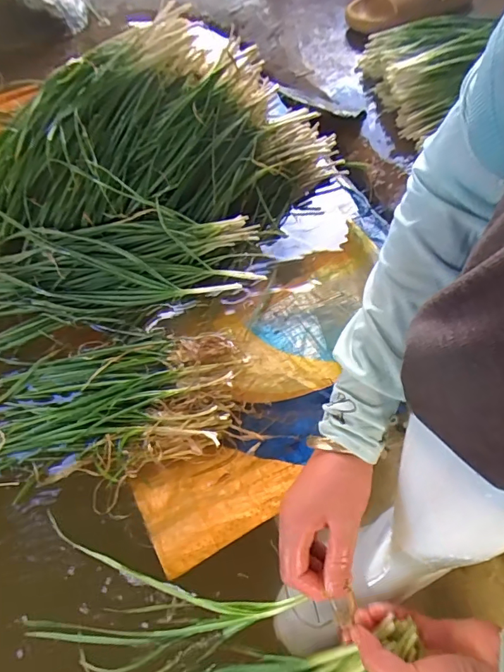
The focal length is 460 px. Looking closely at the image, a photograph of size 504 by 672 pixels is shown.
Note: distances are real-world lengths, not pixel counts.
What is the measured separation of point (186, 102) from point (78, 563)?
59.5cm

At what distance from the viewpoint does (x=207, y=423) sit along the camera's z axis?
0.519 meters

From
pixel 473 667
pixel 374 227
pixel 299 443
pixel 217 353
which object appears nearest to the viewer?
pixel 473 667

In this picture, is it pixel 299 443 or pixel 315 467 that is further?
pixel 299 443

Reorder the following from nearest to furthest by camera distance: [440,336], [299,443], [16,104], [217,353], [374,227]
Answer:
[440,336]
[299,443]
[217,353]
[374,227]
[16,104]

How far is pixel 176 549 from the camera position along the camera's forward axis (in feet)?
1.454

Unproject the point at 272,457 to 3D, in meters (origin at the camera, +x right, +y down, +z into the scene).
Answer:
(0.023, 0.136, 0.499)

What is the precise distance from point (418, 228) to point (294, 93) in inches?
23.18

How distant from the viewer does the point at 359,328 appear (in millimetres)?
373

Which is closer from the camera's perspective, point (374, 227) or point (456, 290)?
point (456, 290)

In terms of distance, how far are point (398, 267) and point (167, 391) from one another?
1.016 feet

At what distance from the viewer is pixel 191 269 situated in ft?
2.058

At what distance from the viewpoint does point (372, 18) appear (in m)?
0.879

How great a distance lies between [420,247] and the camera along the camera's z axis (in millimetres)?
335

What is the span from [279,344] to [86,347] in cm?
24.1

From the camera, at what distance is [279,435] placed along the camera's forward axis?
507 mm

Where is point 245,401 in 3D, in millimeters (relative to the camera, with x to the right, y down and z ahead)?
(-8, 79, 542)

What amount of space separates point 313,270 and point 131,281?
0.253m

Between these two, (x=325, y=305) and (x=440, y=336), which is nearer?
(x=440, y=336)

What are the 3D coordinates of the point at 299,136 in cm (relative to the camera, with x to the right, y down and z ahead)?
(7.3, -29.9, 72.4)

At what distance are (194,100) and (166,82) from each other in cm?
5.8

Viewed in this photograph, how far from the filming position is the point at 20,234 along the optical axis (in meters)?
0.660

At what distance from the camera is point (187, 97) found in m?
0.678
